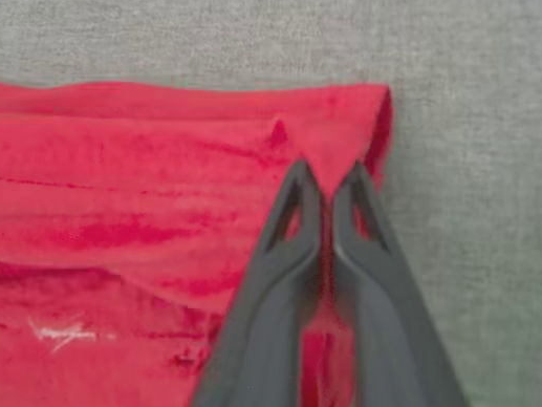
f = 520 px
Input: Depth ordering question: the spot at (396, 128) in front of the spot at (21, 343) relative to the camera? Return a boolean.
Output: True
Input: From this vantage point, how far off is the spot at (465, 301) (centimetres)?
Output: 13.0 cm.
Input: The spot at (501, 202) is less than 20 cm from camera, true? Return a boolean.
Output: True
